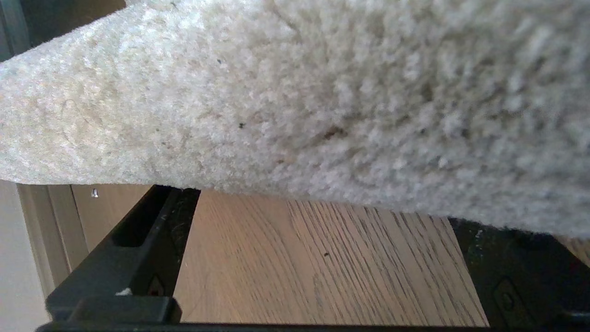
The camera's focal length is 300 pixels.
Depth-wise, of the spot at pixel (342,226) and the spot at pixel (191,306), the nearer is the spot at pixel (342,226).
The 3D distance between the spot at pixel (191,306) and the spot at pixel (342,226) comes to 8.4 inches.
